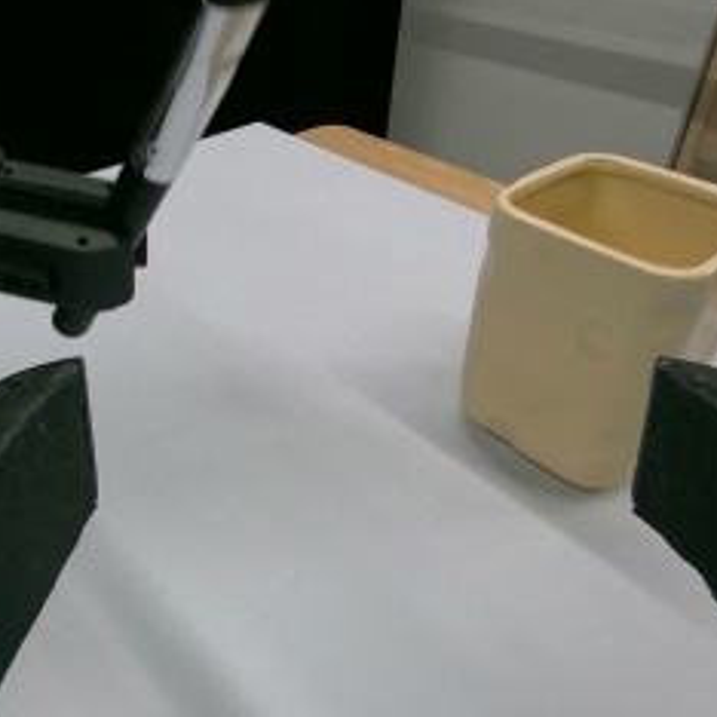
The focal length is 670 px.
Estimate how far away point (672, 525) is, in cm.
8.9
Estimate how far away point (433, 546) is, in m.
0.256
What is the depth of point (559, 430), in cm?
26.2
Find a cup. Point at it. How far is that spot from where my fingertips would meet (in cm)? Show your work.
Where the fingertips would meet: at (357, 387), depth: about 11.2 cm
Cup: at (608, 311), depth: about 22.4 cm
Ahead = object depth - fingertip depth = 22.4 - 11.2 = 11.2 cm
Right of the fingertips: about 9.3 cm
Down from the fingertips: about -1.9 cm
Distance = sqrt(ahead^2 + right^2 + down^2) = sqrt(11.2^2 + 9.3^2 + (-1.9)^2) = 14.7 cm
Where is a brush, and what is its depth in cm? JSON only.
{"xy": [185, 105], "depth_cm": 13.4}
